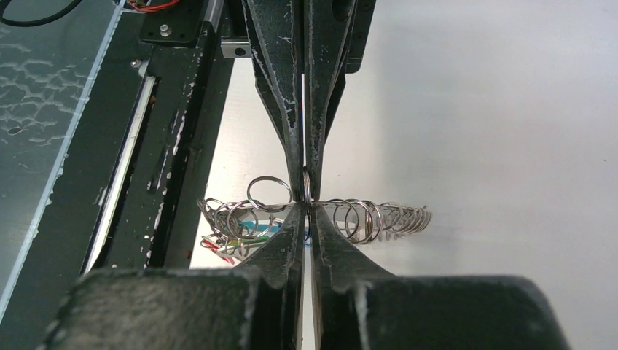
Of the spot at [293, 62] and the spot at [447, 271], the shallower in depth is the spot at [293, 62].
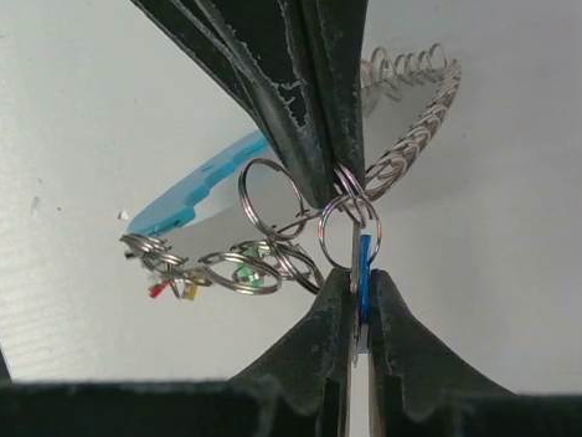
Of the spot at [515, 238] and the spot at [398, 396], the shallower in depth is the spot at [398, 396].
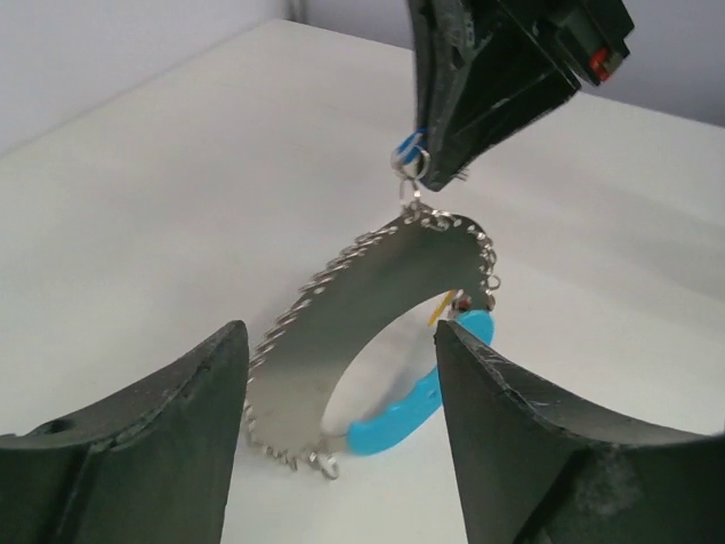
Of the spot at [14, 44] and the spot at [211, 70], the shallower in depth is the spot at [14, 44].
